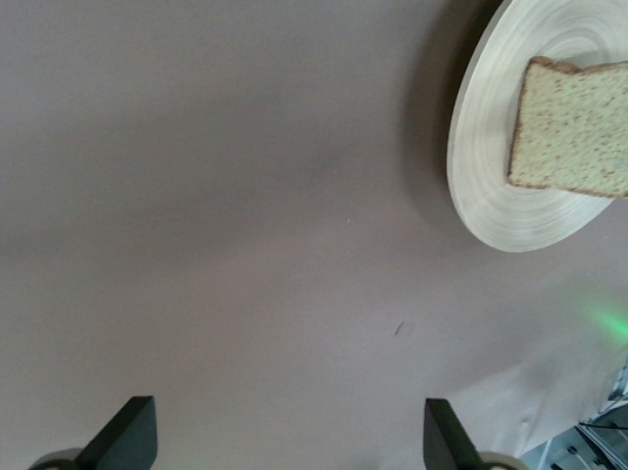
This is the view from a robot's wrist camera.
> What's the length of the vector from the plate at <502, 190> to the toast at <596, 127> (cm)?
That's roughly 9.8 centimetres.
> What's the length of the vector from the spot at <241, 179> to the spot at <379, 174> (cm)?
That's roughly 12.8 centimetres.
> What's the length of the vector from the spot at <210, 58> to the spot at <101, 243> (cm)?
That's roughly 15.3 centimetres.
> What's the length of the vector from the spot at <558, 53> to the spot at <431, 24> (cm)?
That's roughly 13.6 centimetres.
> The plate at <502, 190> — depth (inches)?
17.8 inches.
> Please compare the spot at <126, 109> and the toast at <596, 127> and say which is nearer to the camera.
The spot at <126, 109> is closest.
